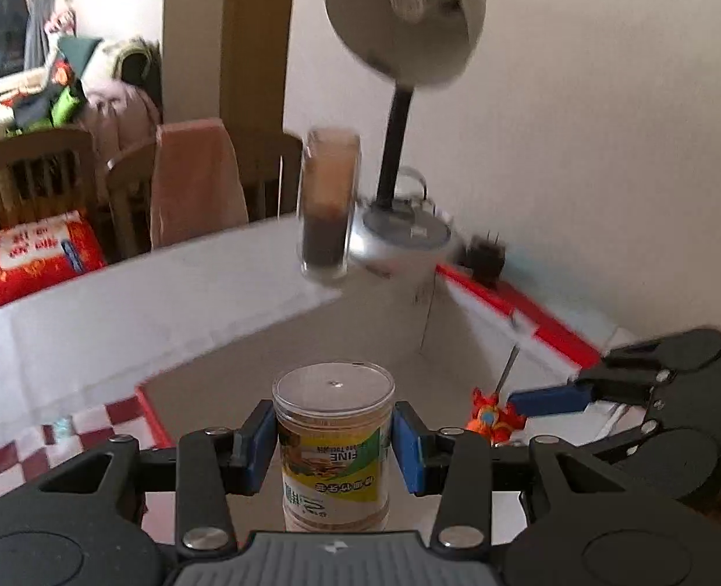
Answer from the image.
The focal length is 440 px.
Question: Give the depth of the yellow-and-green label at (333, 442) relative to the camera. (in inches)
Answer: 4.7 inches

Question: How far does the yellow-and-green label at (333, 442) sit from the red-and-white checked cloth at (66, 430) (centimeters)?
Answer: 30.4 centimeters

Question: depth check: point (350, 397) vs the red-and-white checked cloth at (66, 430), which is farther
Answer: the red-and-white checked cloth at (66, 430)

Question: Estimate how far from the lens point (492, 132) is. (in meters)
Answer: 0.671 meters

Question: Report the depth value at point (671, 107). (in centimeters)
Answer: 43.8 centimeters

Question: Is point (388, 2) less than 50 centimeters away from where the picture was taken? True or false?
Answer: true

